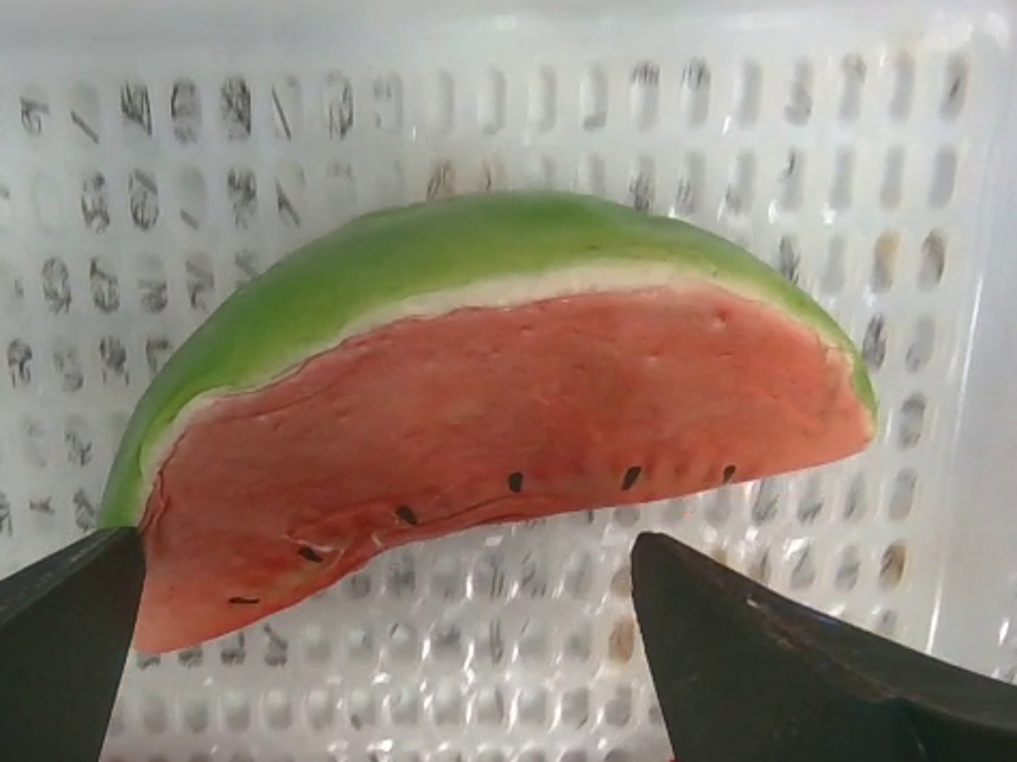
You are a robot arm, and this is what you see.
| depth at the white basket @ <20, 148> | 16 centimeters |
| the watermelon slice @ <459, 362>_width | 5 centimeters |
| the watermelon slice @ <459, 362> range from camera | 13 centimeters |
